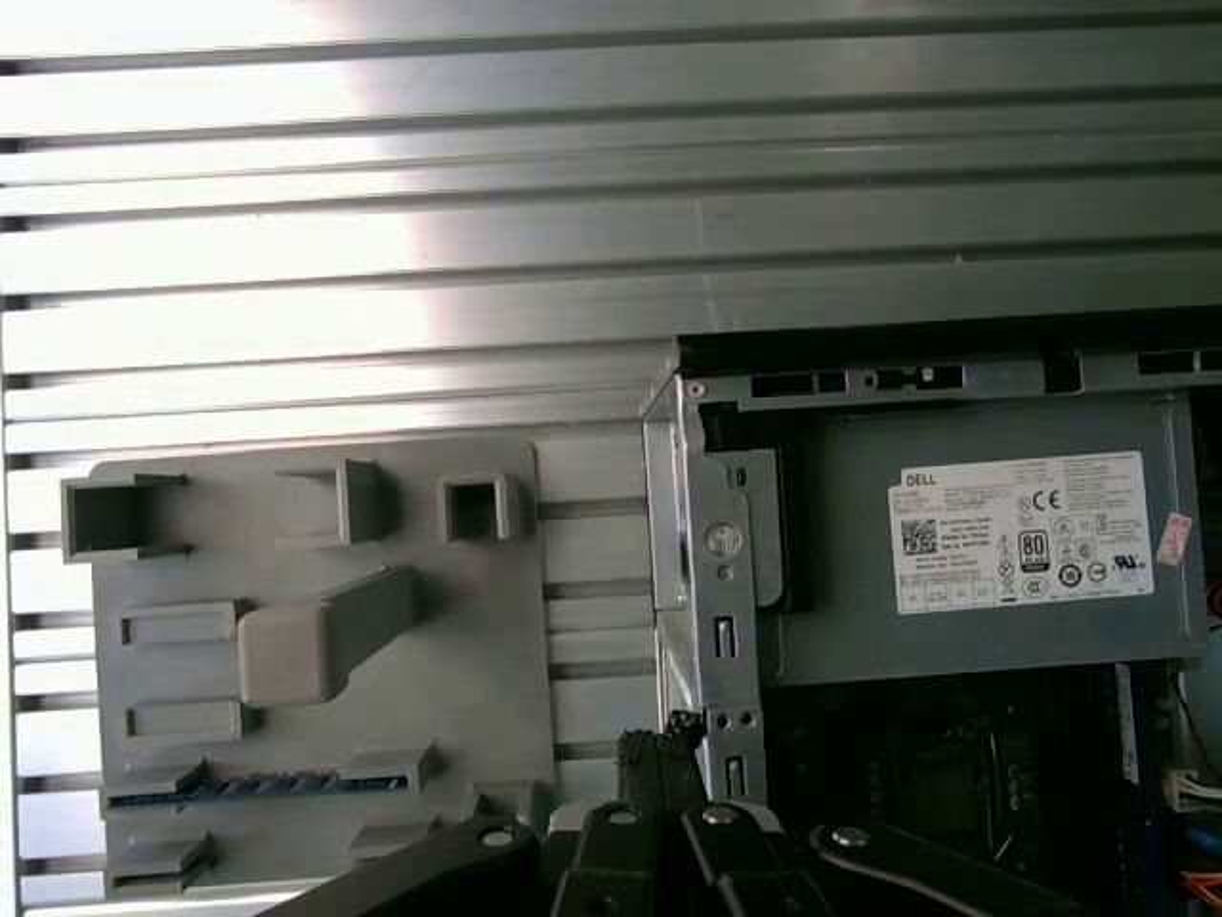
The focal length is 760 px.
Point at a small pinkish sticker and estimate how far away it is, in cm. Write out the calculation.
Pixel: (1169, 541)
Opposite edges: (1168, 563), (1182, 514)
Span in pixels = sqrt((1182 - 1168)^2 + (563 - 514)^2) = 51 px
True span ≈ 1.5 cm
Depth = focal length * true span / span in pixels = 760 * 1.5 / 51 = 22.4 cm
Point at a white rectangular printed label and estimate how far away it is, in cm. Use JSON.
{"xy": [1022, 533], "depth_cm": 22.2}
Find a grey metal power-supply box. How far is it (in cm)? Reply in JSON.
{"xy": [841, 612], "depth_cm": 22.0}
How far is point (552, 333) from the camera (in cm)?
37.9
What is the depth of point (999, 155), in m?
0.385
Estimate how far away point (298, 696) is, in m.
0.229
